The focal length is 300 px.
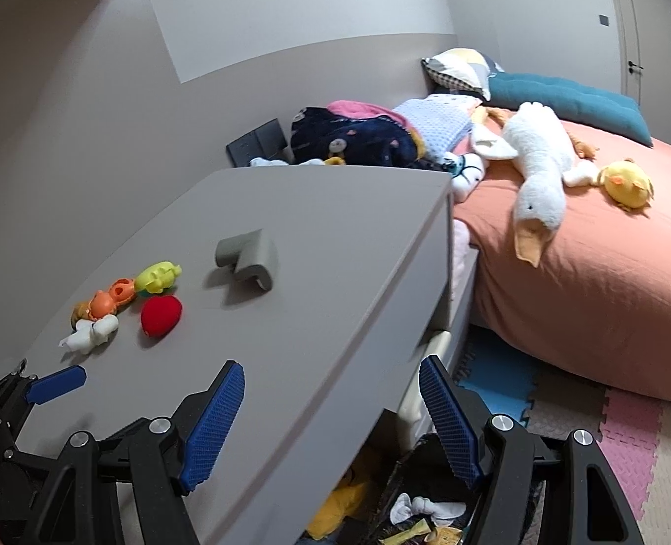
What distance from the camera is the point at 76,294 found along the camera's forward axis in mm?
388

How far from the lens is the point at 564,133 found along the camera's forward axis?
756mm

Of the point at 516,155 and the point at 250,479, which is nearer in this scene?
the point at 250,479

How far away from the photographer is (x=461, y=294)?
24.09 inches

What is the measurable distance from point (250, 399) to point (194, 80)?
0.624 metres

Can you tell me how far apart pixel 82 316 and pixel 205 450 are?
361mm

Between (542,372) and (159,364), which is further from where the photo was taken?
(542,372)

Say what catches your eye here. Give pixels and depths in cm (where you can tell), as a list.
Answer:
- white goose plush (539, 172): 66.7 cm
- yellow chick plush (628, 184)
- black-lined bin (381, 502): 49.8 cm
- dresser drawer (380, 349): 26.4 cm
- orange cover (603, 290)

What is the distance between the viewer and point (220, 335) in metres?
0.239

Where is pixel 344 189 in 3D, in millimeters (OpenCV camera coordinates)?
(11, -104, 374)

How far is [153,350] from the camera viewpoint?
24.6 cm

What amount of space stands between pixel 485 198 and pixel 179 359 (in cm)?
81.0

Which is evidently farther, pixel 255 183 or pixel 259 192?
pixel 255 183

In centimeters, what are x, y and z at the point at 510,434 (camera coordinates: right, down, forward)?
(5.0, 4.5, 6.6)

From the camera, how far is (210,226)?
40.1 cm

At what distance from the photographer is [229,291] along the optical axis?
11.06 inches

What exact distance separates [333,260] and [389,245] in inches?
2.09

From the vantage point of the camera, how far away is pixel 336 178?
0.406m
